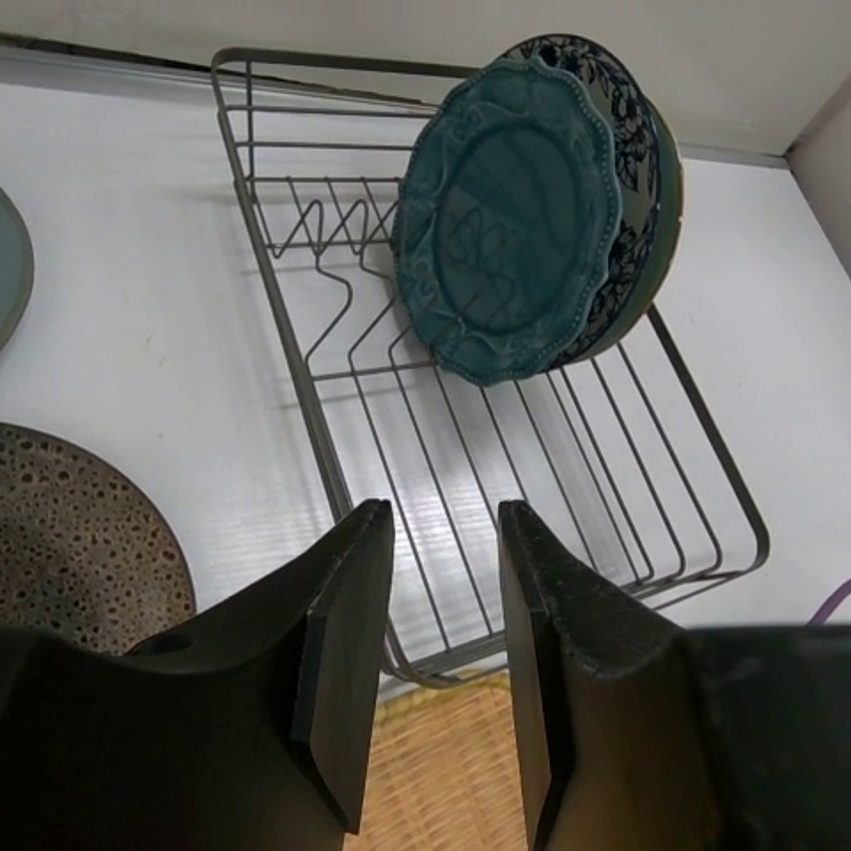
Does dragging the speckled brown plate at (22,530) leftward take it away from the middle of the image?
(A) no (B) yes
B
Is a small leftward camera yaw a good way to centre the speckled brown plate at (22,530)?
(A) no (B) yes
B
